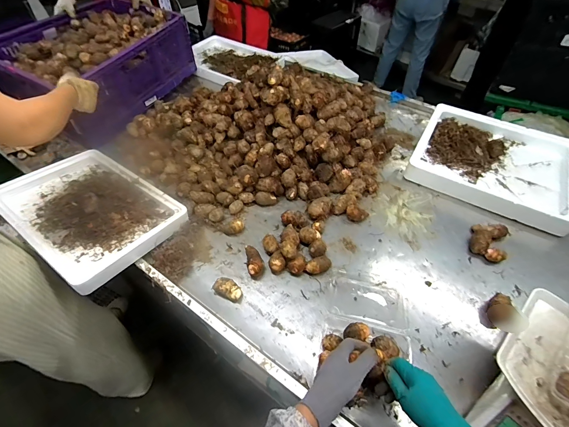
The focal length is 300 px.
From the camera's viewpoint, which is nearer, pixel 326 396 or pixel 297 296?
pixel 326 396

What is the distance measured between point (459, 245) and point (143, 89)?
3.987 ft

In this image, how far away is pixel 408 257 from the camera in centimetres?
75.7

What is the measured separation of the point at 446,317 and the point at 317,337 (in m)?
0.289

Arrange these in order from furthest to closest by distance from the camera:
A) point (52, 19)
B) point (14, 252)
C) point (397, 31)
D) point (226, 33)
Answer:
point (397, 31) > point (226, 33) > point (52, 19) > point (14, 252)

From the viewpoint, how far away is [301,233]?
2.512 feet

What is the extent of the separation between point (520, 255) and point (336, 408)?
649 millimetres

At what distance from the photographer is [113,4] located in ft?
4.287

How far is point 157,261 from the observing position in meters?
0.723

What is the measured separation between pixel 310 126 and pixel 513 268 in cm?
64.5

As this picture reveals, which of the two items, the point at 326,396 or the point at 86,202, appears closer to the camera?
the point at 326,396

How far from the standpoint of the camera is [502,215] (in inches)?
32.61

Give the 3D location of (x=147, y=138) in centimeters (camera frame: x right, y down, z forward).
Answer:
(-46.1, -25.0, 99.6)

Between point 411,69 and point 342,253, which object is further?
point 411,69

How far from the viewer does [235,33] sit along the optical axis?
1759 mm

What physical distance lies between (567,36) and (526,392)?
4.603 ft

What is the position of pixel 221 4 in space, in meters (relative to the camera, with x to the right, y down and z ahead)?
(-0.358, -1.197, 1.704)

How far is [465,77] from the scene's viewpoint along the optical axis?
2.311 metres

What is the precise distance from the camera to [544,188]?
86.4cm

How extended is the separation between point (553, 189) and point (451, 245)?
1.251 feet

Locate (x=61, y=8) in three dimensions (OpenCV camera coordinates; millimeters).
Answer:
(-892, -817, 1188)

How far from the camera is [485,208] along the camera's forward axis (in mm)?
848

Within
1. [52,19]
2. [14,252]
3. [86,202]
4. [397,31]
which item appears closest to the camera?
[14,252]
